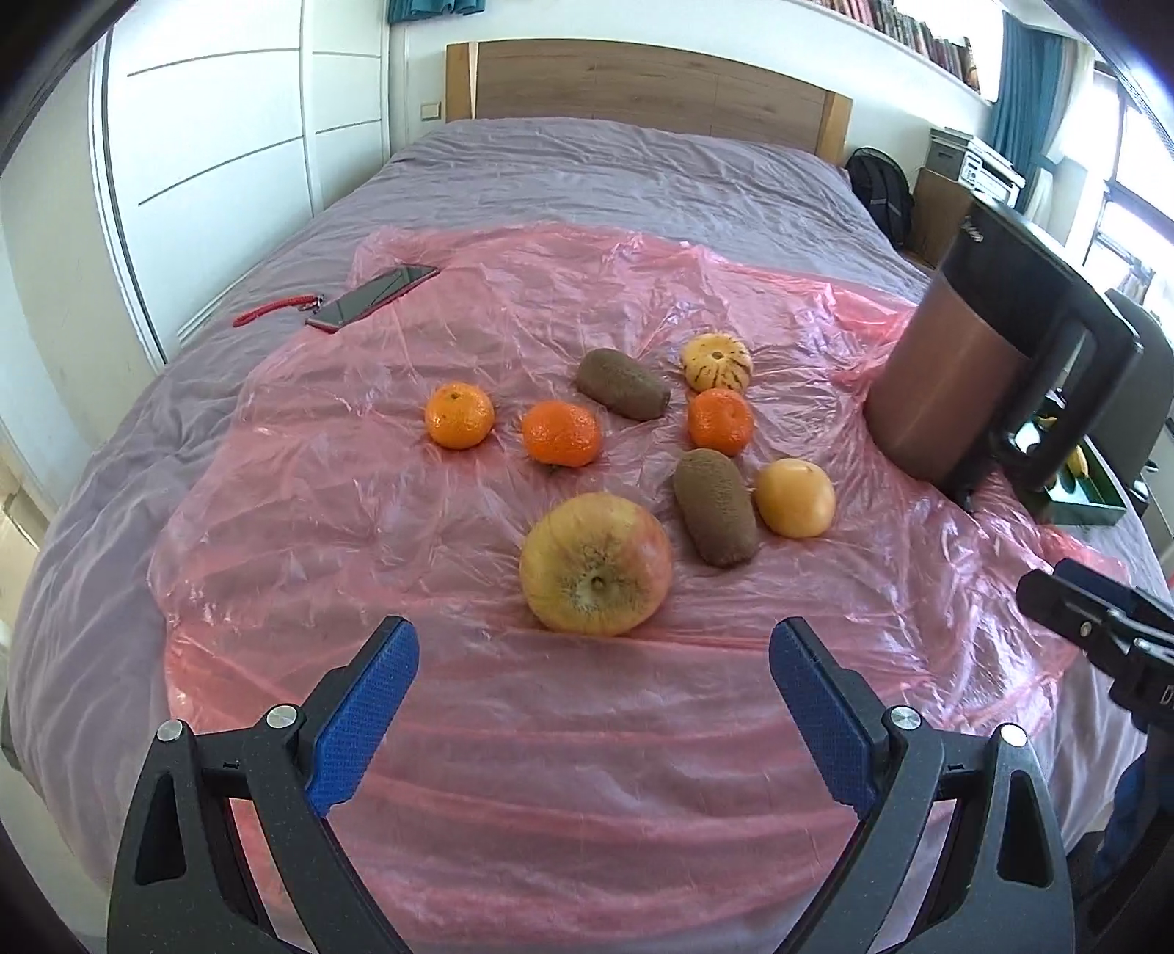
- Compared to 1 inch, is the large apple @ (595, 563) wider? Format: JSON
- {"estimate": true}
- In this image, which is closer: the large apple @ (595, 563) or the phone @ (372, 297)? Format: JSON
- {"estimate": "large apple"}
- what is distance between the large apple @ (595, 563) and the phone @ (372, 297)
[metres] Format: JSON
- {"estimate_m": 0.420}
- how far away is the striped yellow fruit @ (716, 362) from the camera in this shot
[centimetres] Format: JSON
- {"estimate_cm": 31.7}
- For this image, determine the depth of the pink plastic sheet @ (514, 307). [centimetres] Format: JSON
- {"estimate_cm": 36.3}
